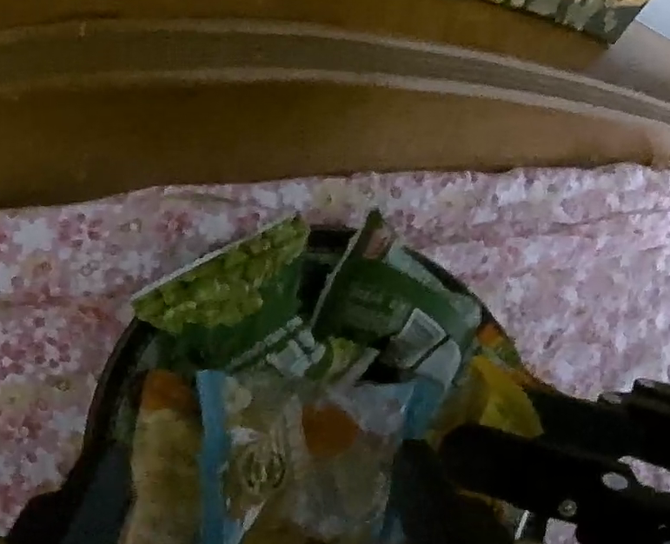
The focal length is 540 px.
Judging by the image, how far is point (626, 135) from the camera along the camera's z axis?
0.27 m

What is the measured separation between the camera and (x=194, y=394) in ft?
0.49

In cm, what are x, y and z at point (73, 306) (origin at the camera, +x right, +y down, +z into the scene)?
(-8.0, 1.0, 14.9)

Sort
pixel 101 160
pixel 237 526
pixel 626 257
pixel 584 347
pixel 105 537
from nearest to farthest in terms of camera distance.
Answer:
pixel 105 537, pixel 237 526, pixel 101 160, pixel 584 347, pixel 626 257

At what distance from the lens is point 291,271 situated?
15.3 cm

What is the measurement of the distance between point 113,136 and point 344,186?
0.299 feet

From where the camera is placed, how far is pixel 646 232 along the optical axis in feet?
1.02

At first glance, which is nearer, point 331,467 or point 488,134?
point 331,467

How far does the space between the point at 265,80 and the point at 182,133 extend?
29 millimetres

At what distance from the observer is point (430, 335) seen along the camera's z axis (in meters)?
0.17

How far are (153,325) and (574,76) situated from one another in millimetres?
209

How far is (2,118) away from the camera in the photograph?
0.365ft

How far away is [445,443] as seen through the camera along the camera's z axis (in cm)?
13.7

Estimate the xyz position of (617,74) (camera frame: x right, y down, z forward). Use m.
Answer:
(0.159, -0.109, 0.250)

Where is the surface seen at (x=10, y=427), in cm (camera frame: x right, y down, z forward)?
(-9.4, 4.5, 13.0)

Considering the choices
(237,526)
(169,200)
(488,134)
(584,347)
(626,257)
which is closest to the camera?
(237,526)

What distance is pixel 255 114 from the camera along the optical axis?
0.508 feet

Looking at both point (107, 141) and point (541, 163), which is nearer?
point (107, 141)

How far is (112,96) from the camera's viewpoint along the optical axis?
12.4cm

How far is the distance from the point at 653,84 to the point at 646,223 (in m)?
0.09

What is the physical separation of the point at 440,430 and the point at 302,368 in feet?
0.15

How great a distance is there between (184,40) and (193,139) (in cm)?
3.4

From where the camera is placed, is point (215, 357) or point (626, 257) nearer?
point (215, 357)
